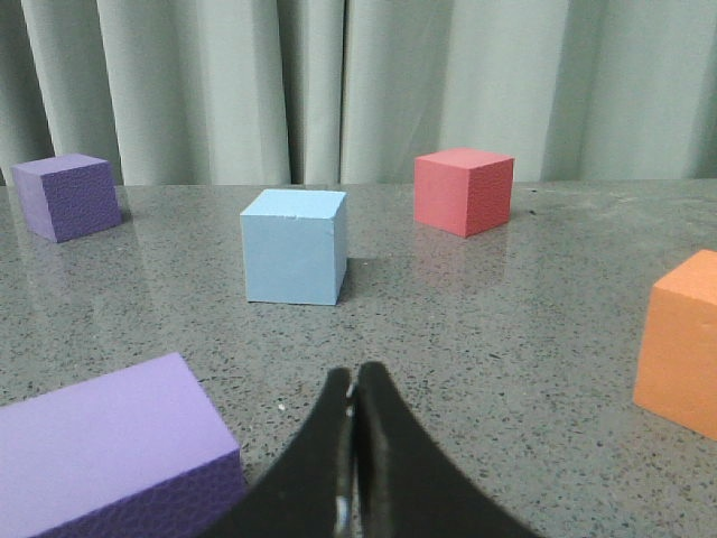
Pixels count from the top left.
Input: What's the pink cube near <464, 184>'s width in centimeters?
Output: 8.3 centimeters
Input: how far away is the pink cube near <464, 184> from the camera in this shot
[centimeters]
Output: 45.2 centimeters
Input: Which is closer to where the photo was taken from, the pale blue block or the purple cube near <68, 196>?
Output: The pale blue block
